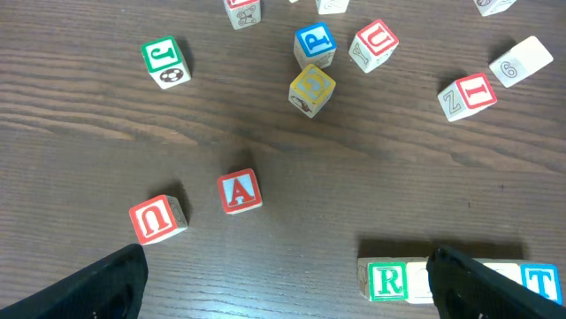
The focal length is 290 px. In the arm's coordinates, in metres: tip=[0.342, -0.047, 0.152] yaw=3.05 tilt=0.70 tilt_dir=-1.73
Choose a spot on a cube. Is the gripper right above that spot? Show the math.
Cube: at (376, 41)
Going straight down, the gripper lands at: (272, 242)
Gap right in the picture ≈ 0.090 m
Gap up in the picture ≈ 0.179 m
Picture right, in the arm's axes = (cos(yaw), sin(yaw)) = (cos(3.05), sin(3.05)) = (-0.996, 0.091)
Picture up, in the arm's axes = (-sin(yaw), cos(yaw)) = (-0.091, -0.996)
Move = gap right × picture right + gap up × picture up = 0.090 × (-0.996, 0.091) + 0.179 × (-0.091, -0.996) = (-0.106, -0.170) m
Goal = tip + move = (0.342, -0.047) + (-0.106, -0.170) = (0.236, -0.217) m
Distance to move = √((-0.106)² + (-0.170)²) = 0.200 m
Lined up (within 0.02 m)? 0.200 ≥ 0.02, so no
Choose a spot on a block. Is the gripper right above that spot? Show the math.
Block: at (165, 65)
Going straight down, the gripper lands at: (272, 242)
Gap right in the picture ≈ -0.098 m
Gap up in the picture ≈ 0.150 m
Picture right, in the arm's axes = (cos(yaw), sin(yaw)) = (cos(3.05), sin(3.05)) = (-0.996, 0.091)
Picture up, in the arm's axes = (-sin(yaw), cos(yaw)) = (-0.091, -0.996)
Move = gap right × picture right + gap up × picture up = -0.098 × (-0.996, 0.091) + 0.150 × (-0.091, -0.996) = (0.084, -0.158) m
Goal = tip + move = (0.342, -0.047) + (0.084, -0.158) = (0.426, -0.205) m
Distance to move = √(0.084² + (-0.158)²) = 0.179 m
Lined up (within 0.02 m)? 0.179 ≥ 0.02, so no
